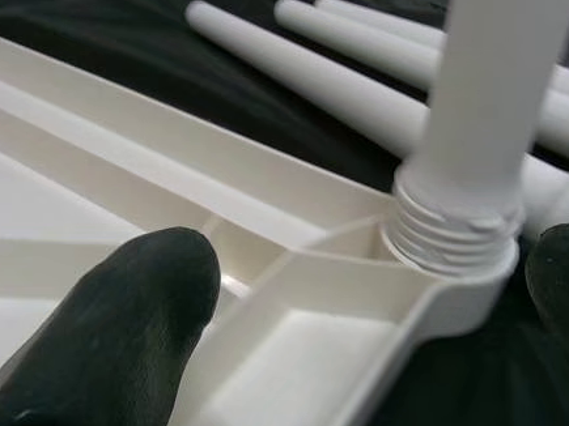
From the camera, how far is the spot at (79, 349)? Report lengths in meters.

0.062 meters.

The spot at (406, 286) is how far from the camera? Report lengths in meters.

0.195 meters.

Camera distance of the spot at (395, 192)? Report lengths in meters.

0.193 meters.

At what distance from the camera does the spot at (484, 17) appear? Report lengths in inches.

5.7 inches.

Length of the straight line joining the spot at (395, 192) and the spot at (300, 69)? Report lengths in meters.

0.179 meters.

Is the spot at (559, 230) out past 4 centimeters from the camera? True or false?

True.

